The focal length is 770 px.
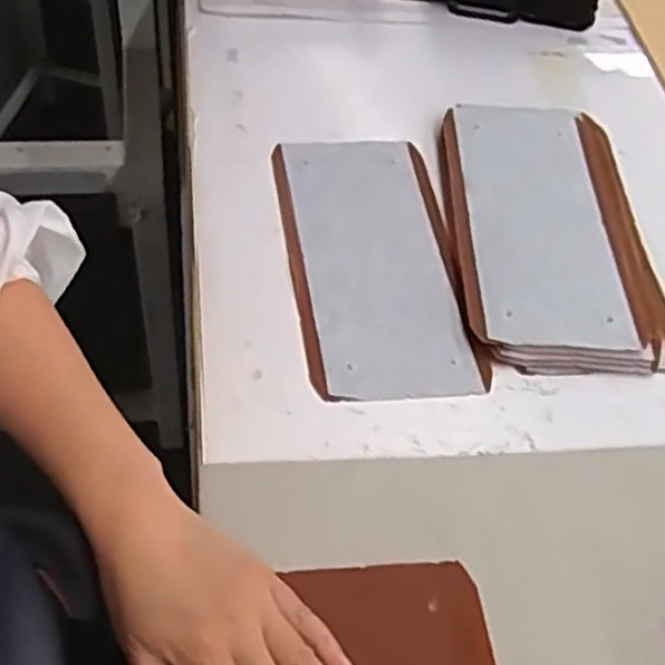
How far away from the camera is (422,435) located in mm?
501

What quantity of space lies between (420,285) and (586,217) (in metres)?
0.154

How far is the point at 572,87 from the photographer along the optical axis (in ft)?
2.439

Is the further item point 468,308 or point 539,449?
point 468,308

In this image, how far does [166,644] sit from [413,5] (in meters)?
0.658

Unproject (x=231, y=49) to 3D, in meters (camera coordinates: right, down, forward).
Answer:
(-0.092, -0.254, 0.702)

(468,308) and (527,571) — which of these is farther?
(468,308)

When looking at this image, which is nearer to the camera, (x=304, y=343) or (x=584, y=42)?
(x=304, y=343)

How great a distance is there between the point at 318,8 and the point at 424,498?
52.2 cm

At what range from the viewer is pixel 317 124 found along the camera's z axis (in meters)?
0.667

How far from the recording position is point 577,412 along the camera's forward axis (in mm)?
531

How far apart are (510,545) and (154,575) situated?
215 millimetres

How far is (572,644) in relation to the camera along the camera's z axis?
1.444 feet

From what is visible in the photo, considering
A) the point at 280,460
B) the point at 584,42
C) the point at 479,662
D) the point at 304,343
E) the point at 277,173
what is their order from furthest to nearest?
the point at 584,42
the point at 277,173
the point at 304,343
the point at 280,460
the point at 479,662

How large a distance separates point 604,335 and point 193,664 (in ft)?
1.179

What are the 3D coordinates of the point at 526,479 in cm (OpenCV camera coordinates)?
(12.2, 9.3, 48.8)

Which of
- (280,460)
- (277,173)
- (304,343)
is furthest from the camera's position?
(277,173)

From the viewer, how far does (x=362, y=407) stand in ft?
1.658

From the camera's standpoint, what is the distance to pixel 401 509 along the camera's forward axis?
0.467 meters

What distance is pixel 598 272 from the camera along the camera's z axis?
0.591 m

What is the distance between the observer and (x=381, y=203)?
62.7cm

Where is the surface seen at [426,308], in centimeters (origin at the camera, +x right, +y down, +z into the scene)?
(6.9, -1.7, 56.8)

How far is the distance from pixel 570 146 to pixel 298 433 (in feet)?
1.204
